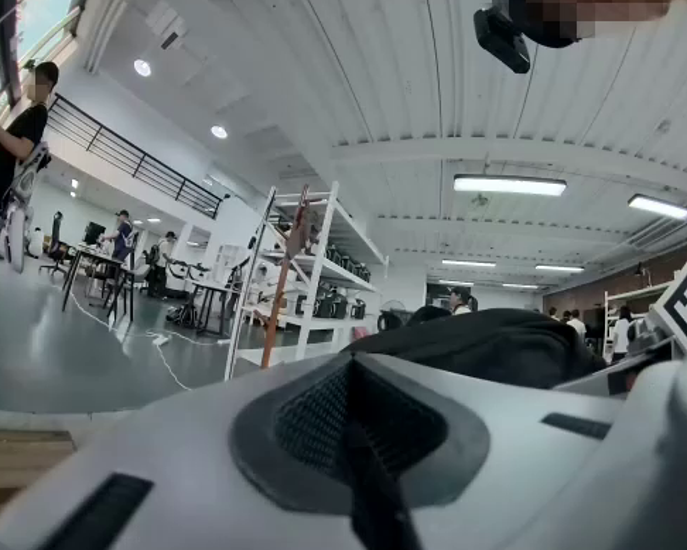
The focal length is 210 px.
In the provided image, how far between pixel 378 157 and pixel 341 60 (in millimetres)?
1027

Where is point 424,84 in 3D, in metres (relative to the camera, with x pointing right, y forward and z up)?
(0.647, 1.221, 1.492)

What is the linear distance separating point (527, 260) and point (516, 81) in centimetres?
451.1

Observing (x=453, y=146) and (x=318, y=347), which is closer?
(x=453, y=146)

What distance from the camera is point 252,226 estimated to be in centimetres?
577.3

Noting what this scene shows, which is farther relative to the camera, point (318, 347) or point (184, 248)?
point (184, 248)

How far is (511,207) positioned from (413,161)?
1.791m

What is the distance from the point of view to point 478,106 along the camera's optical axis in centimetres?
128.1

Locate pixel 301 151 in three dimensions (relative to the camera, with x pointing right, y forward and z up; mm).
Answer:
(-448, 1993, 1292)

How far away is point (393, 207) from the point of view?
3364 millimetres

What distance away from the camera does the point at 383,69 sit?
3.848 feet

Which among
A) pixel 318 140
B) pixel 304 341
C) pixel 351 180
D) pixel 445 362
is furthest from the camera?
pixel 351 180

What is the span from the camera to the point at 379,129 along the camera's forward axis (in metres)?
1.818

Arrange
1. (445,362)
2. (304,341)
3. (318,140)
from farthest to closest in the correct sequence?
(318,140) → (304,341) → (445,362)

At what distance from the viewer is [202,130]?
15.646 ft

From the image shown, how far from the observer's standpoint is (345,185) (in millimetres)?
2709

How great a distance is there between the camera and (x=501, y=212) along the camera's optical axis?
9.182 ft

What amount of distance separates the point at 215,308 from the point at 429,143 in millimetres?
4991

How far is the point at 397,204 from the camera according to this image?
10.681 feet

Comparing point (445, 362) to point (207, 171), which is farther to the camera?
point (207, 171)

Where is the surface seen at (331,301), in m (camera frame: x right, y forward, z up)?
(-0.110, 1.956, -0.249)

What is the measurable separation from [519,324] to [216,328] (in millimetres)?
3945

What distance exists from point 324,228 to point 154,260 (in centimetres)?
562.9
